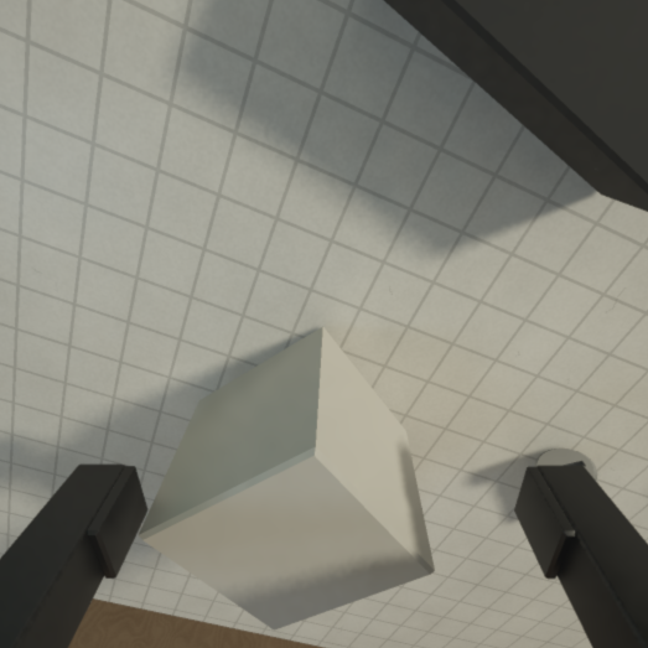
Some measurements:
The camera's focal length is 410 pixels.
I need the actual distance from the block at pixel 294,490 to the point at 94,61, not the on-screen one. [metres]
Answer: Measured point to point, the block at pixel 294,490 and the point at 94,61 are 0.083 m apart.
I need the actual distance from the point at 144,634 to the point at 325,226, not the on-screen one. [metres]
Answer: Measured point to point, the point at 144,634 and the point at 325,226 are 0.358 m apart.
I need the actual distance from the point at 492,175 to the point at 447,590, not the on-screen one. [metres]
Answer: Measured point to point, the point at 492,175 and the point at 447,590 are 0.150 m apart.
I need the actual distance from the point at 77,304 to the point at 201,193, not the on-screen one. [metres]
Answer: Measured point to point, the point at 77,304 and the point at 201,193 are 0.042 m apart.
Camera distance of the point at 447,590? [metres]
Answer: In this image, the depth of the point at 447,590 is roughly 0.154 m.
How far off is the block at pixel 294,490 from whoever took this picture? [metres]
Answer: The distance between the lens and the block at pixel 294,490 is 0.069 m.
